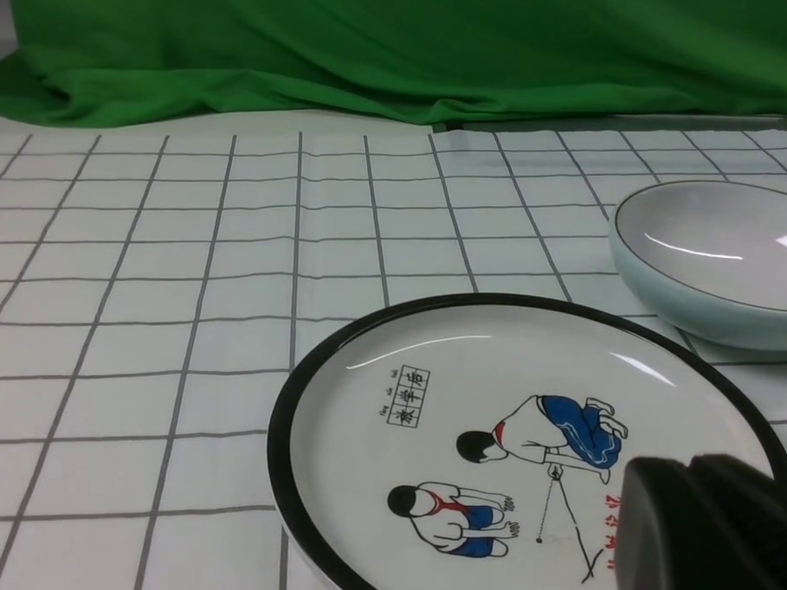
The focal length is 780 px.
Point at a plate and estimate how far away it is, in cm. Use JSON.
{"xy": [467, 412], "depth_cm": 32.2}
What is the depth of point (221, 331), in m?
0.372
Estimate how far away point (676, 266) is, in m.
0.427
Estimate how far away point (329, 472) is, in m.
0.291
